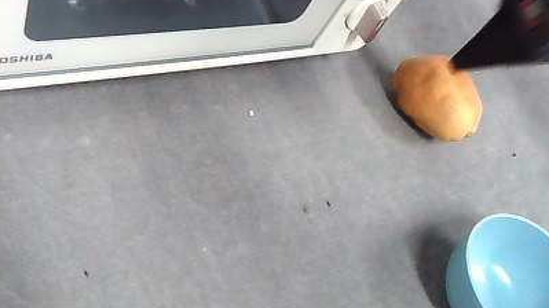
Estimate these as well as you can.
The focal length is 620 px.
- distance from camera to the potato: 56.8 centimetres
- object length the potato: 9.2 centimetres
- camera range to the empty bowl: 54.2 centimetres
